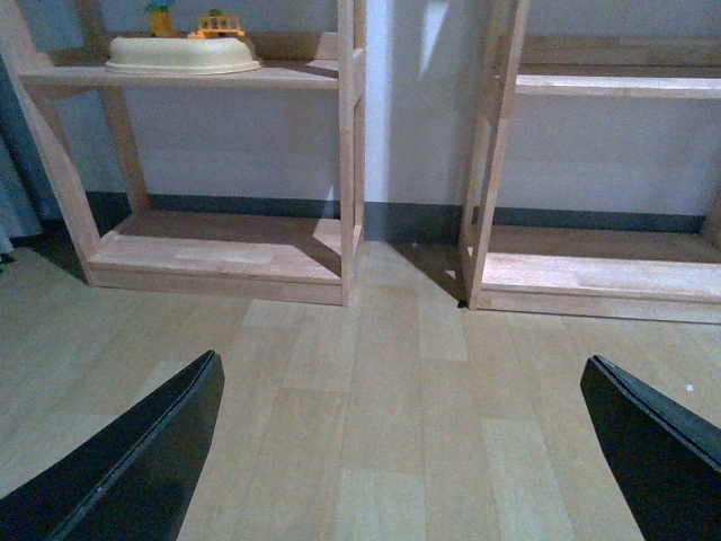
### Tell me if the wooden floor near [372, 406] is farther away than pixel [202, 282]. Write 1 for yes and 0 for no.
0

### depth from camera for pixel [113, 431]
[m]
The camera is 0.071m from pixel [113, 431].

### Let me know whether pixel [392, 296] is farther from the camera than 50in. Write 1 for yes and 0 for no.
0

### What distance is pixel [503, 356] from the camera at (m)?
About 0.853m.

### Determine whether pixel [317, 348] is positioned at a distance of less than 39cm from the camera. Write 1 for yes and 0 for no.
0

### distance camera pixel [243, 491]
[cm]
The camera is 60.7cm from pixel [243, 491].

